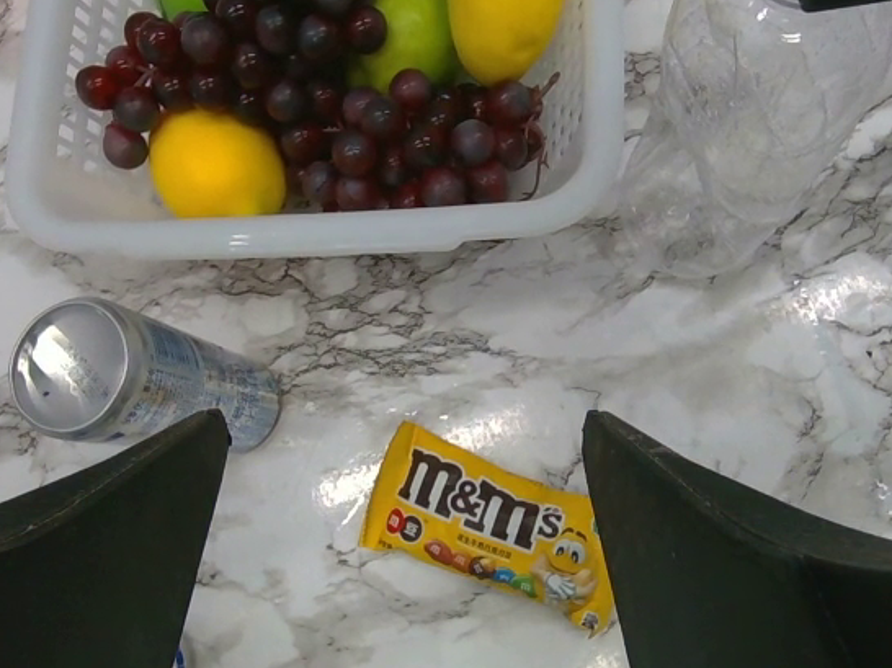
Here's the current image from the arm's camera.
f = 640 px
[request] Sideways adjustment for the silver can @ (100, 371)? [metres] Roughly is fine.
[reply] Close to 0.11 m left.
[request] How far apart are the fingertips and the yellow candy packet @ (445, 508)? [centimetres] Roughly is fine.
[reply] Close to 17 cm.
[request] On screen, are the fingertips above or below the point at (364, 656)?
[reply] The fingertips appear above the point at (364, 656) in the camera image.
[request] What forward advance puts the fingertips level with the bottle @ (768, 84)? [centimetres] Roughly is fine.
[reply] Estimated 8 cm.
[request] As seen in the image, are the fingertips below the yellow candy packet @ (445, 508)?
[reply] No.
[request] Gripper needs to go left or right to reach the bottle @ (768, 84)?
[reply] That's right.
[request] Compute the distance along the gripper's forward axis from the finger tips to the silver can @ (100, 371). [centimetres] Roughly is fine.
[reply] 5 cm more.
